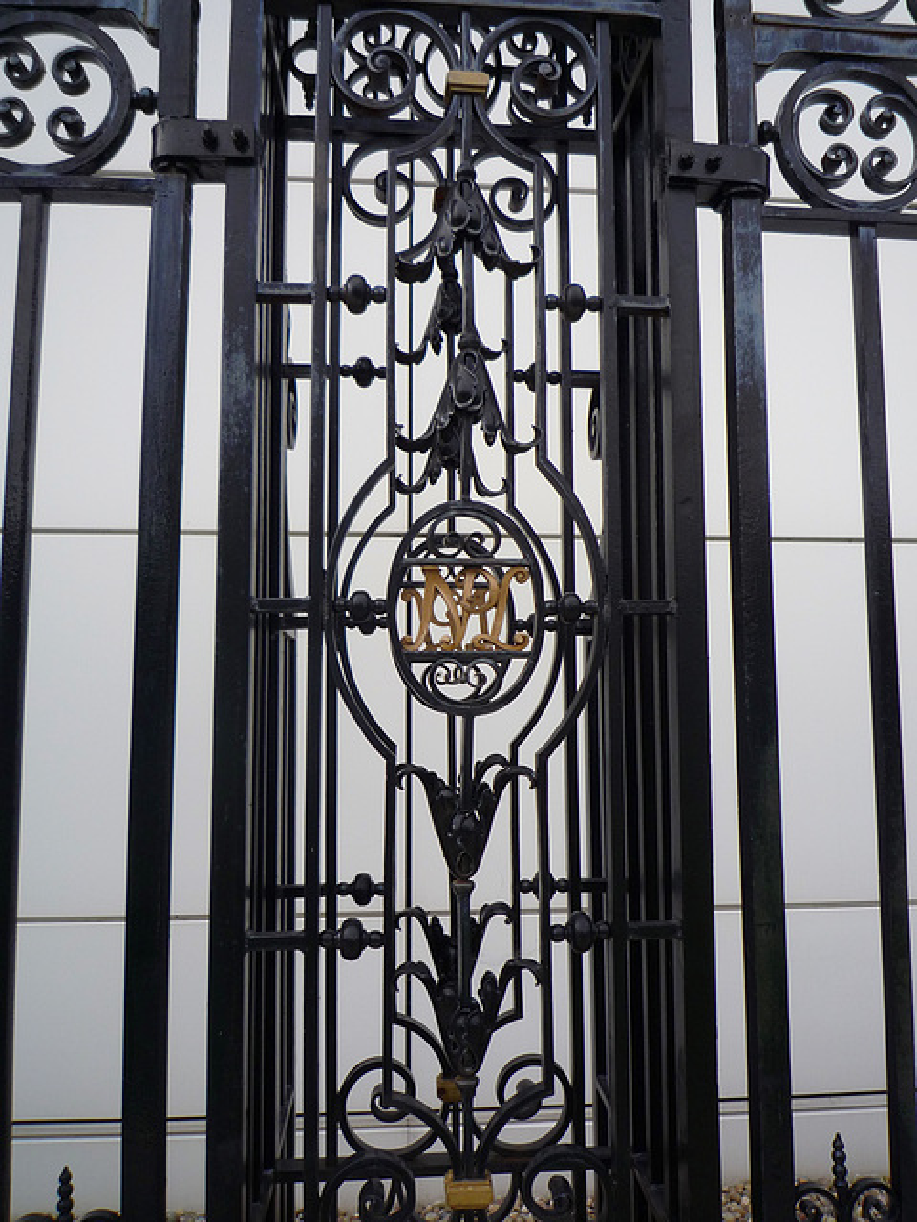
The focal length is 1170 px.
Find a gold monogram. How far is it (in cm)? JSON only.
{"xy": [463, 610], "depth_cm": 160.4}
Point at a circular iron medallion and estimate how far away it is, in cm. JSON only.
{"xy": [465, 608], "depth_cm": 160.4}
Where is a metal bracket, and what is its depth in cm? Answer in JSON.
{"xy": [203, 146], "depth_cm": 161.0}
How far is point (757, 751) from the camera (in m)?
1.640
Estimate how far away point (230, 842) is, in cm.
157.1
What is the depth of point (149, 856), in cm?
156.5
